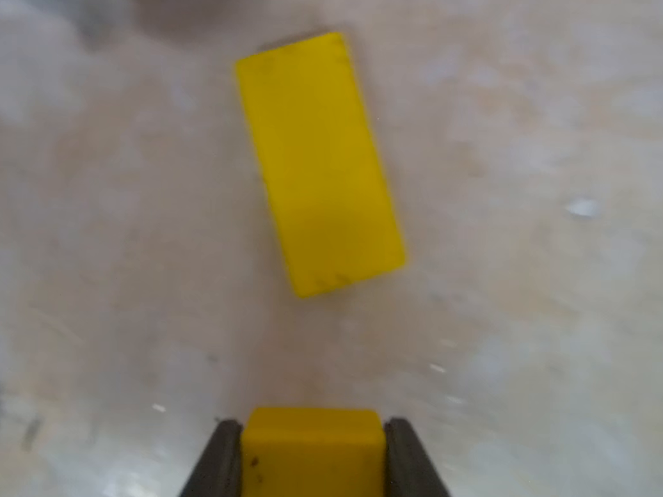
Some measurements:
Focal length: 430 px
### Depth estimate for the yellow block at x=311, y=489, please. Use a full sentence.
The estimated depth of the yellow block at x=311, y=489 from the camera is 8.3 centimetres.

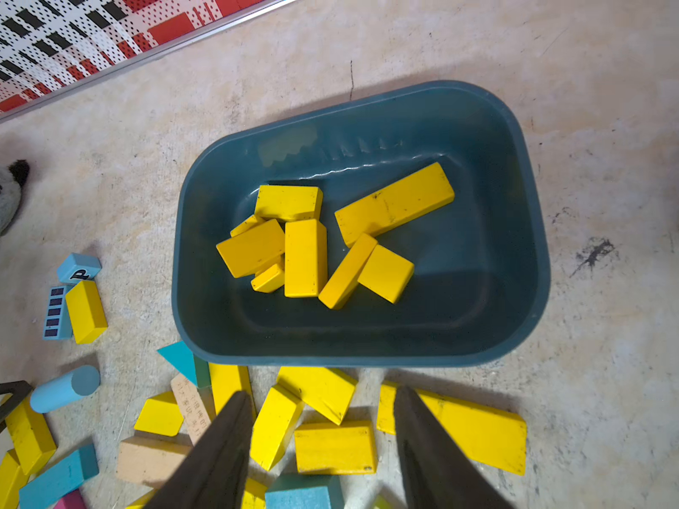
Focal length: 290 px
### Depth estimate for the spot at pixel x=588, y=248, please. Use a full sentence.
The estimated depth of the spot at pixel x=588, y=248 from the camera is 21.2 centimetres.

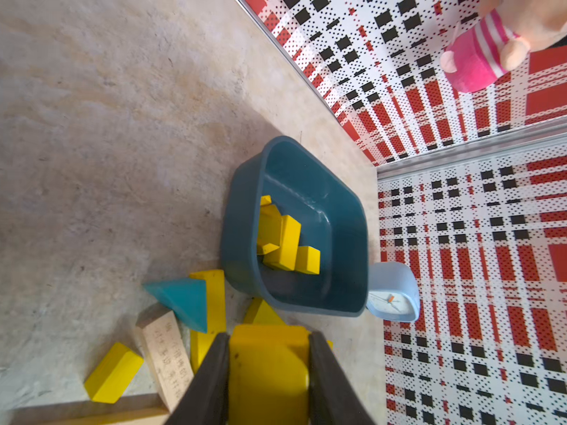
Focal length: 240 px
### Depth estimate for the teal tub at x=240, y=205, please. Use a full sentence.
The estimated depth of the teal tub at x=240, y=205 from the camera is 22.5 centimetres.

